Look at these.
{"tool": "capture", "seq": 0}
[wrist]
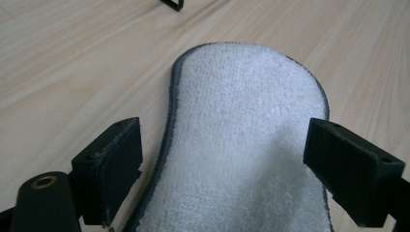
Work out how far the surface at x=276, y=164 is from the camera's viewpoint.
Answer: The camera sees the surface at x=276, y=164 at a depth of 10.3cm.
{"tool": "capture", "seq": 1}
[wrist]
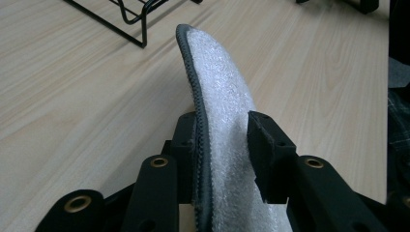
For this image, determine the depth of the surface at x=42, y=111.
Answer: The surface at x=42, y=111 sits 14.7cm from the camera.
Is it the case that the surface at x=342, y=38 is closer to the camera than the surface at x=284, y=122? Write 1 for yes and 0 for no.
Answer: 0
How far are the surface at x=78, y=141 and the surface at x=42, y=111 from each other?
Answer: As the crow flies, the surface at x=78, y=141 to the surface at x=42, y=111 is 3.6cm.
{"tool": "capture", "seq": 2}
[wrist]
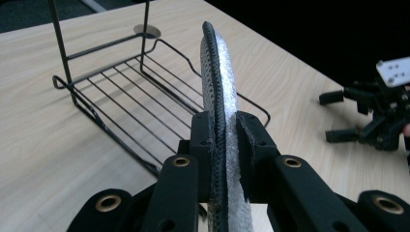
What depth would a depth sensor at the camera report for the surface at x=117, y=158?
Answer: The camera sees the surface at x=117, y=158 at a depth of 22.0cm.
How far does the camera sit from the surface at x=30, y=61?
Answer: Along the camera's viewing axis, the surface at x=30, y=61 is 26.7cm out.
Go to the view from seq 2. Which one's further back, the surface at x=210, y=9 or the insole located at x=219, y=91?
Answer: Between the surface at x=210, y=9 and the insole located at x=219, y=91, the one lying at greater depth is the surface at x=210, y=9.
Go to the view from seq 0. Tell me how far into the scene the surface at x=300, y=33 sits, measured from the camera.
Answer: The surface at x=300, y=33 appears at a camera distance of 17.8cm.
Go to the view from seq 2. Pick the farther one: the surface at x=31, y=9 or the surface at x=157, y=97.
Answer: Ranking the surface at x=31, y=9 and the surface at x=157, y=97 by depth, the farther comes out as the surface at x=31, y=9.
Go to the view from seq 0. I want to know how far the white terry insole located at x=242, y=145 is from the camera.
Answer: From where the picture was taken, the white terry insole located at x=242, y=145 is about 12.0cm away.
